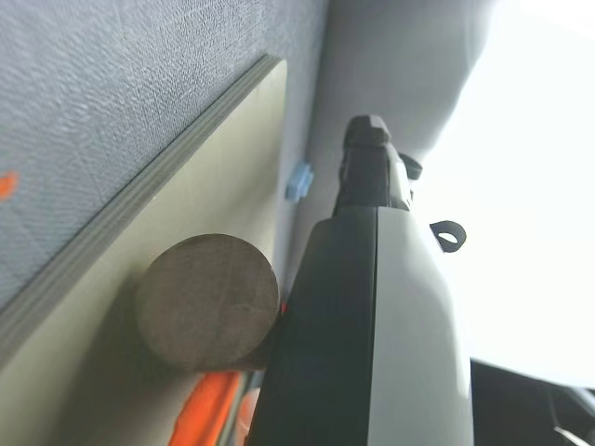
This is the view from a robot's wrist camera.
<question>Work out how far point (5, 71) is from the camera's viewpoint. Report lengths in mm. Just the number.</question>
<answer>45</answer>
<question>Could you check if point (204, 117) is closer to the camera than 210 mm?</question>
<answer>Yes</answer>
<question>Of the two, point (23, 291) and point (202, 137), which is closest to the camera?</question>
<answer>point (23, 291)</answer>
